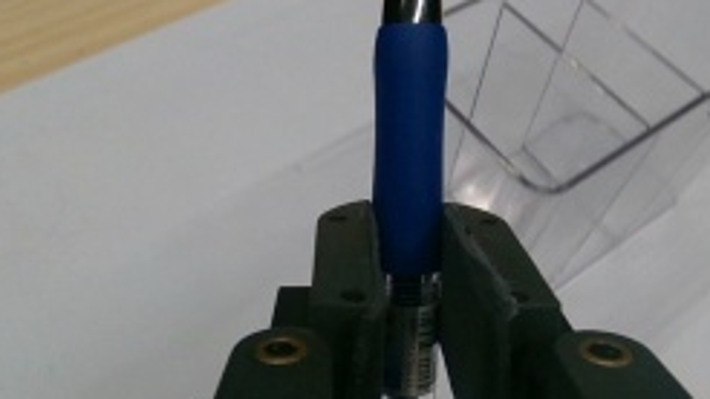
- What depth would a depth sensor at the camera report for the blue rubber grip at column 411, row 41?
[A] 4 inches
[B] 2 inches
- [A]
